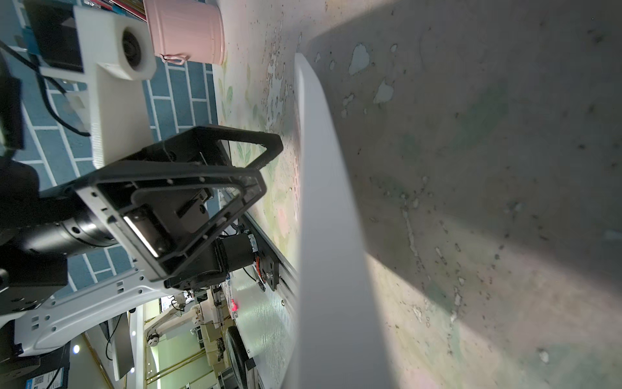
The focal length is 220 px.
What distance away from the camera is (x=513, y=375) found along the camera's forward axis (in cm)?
11.8

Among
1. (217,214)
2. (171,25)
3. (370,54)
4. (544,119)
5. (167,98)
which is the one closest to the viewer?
(544,119)

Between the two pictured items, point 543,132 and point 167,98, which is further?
point 167,98

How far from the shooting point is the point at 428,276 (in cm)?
14.9

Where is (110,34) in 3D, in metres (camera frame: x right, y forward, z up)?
(-0.108, 0.116, 0.083)

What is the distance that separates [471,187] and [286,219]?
0.779 feet

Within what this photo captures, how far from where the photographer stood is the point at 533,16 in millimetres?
90

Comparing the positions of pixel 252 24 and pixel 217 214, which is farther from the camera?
pixel 252 24

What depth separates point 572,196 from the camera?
0.090 metres

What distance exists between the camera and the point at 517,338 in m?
0.114

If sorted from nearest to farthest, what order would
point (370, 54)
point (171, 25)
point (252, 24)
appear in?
point (370, 54), point (252, 24), point (171, 25)

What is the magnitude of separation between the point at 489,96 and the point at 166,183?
0.170m

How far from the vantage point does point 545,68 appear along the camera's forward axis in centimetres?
9.0

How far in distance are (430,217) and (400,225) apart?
0.077 ft

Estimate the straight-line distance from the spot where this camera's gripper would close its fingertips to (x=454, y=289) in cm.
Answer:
9.6

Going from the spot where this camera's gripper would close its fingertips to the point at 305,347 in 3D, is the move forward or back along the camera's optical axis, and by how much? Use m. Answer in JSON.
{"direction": "back", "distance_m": 0.022}

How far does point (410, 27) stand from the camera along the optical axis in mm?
130

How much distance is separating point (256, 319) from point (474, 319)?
549 millimetres

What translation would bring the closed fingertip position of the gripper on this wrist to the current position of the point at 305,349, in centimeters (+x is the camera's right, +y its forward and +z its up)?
(-0.3, -2.3, 0.5)

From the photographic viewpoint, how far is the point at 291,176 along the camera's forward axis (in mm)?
282

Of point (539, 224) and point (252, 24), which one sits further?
point (252, 24)

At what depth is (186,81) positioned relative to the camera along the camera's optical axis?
0.525 metres

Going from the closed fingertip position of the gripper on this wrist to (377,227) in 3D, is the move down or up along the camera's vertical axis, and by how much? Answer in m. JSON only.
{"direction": "up", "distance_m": 0.030}

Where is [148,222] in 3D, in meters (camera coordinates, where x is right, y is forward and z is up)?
(-0.091, 0.120, -0.011)

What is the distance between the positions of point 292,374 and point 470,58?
0.491 ft

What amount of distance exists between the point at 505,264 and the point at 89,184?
20.9cm

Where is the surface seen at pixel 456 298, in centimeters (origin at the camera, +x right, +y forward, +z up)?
(8.9, 13.6, -5.7)
